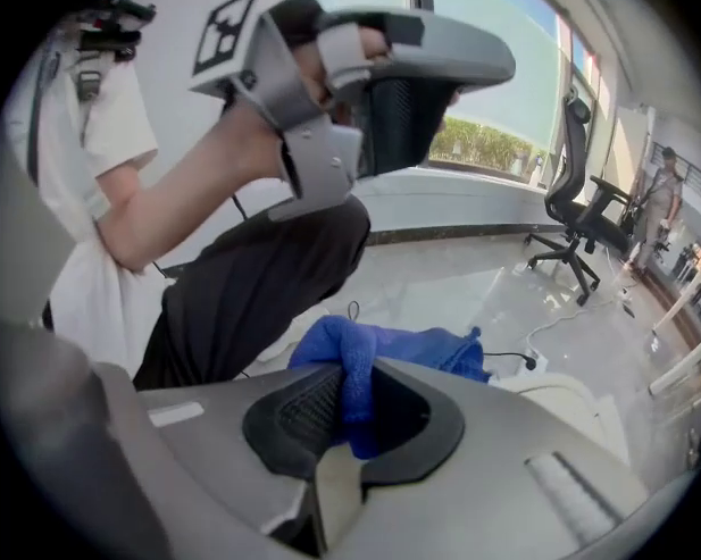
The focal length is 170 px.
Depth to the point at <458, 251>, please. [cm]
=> approx. 87.4 centimetres
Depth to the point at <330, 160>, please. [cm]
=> approx. 8.6 centimetres
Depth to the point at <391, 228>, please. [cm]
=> approx. 89.7 centimetres
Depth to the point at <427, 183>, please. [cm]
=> approx. 74.0 centimetres
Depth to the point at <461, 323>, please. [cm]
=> approx. 56.0 centimetres
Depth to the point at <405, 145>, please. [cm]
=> approx. 10.1 centimetres
